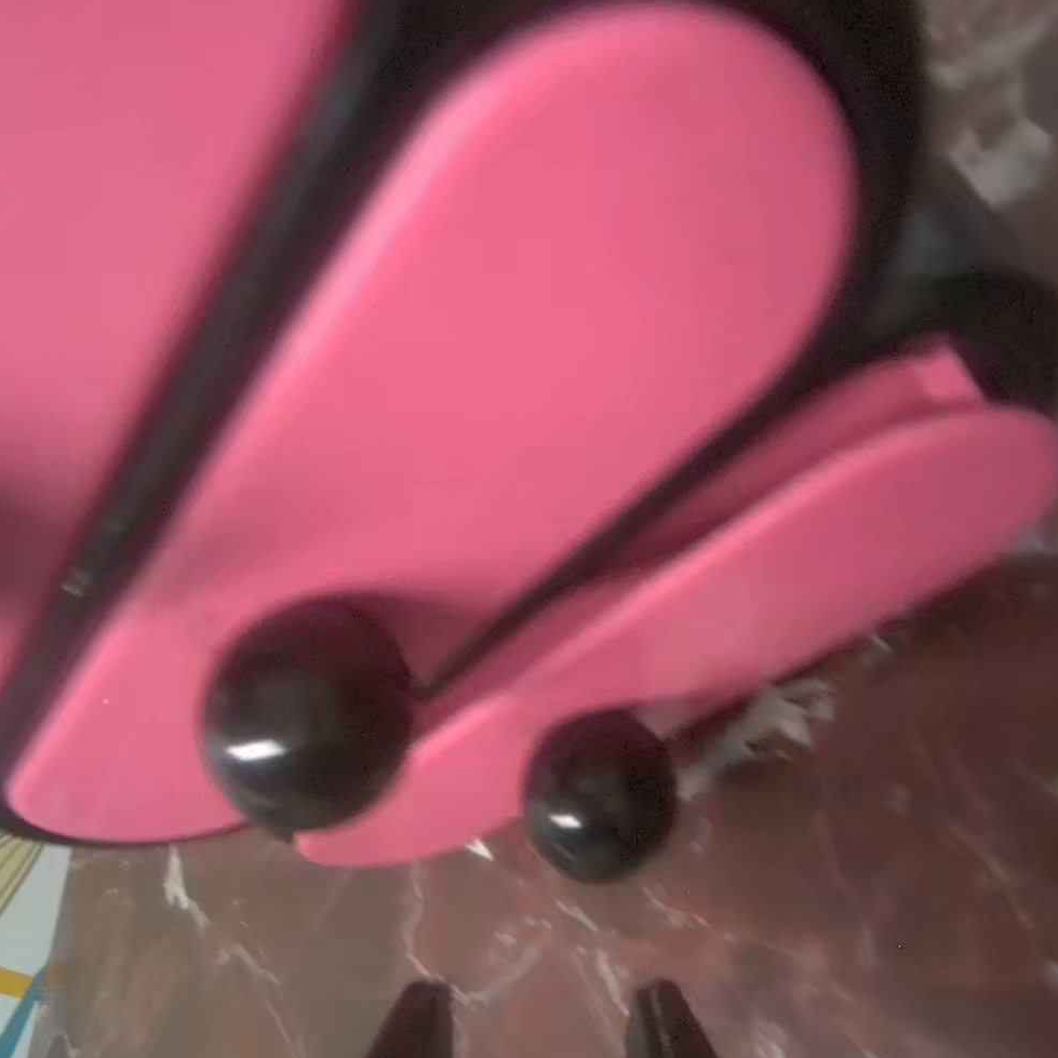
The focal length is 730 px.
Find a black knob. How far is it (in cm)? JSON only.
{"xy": [309, 698], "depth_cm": 9.2}
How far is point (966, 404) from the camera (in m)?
0.091
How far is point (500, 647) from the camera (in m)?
0.126
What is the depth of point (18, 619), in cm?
9.4
